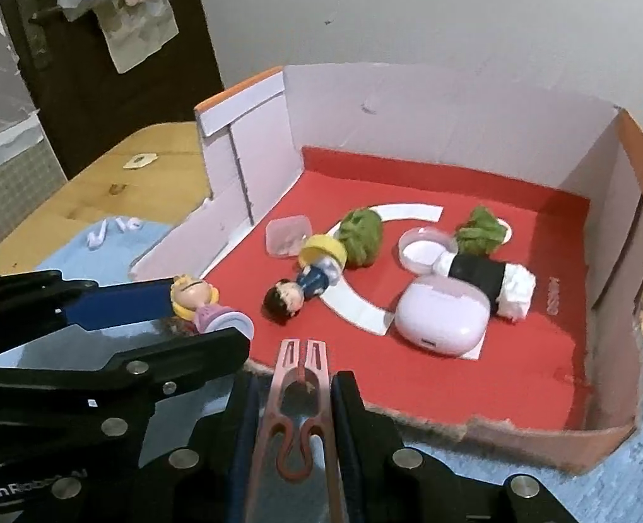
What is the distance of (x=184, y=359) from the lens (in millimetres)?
124

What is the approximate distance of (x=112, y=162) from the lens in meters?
0.51

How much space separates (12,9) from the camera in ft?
2.15

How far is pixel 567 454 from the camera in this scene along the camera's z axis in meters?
0.12

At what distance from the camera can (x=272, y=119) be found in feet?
1.03

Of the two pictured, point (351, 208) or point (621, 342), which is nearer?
point (621, 342)

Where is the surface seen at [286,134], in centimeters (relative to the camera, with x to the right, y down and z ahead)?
(-3.1, -11.4, 33.8)

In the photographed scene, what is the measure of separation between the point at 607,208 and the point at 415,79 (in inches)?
6.80

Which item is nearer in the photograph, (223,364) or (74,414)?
(74,414)

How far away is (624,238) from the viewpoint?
0.585ft

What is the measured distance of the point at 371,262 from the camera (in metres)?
0.26

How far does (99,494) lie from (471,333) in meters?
0.18

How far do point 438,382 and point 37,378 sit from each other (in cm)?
17.7

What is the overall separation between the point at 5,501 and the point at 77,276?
29.4 centimetres

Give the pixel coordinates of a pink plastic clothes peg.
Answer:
(295, 412)

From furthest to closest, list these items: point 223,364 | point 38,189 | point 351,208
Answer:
point 38,189 > point 351,208 > point 223,364

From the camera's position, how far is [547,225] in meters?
0.27

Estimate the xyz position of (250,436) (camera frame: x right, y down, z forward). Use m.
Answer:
(-0.018, 0.046, 0.095)
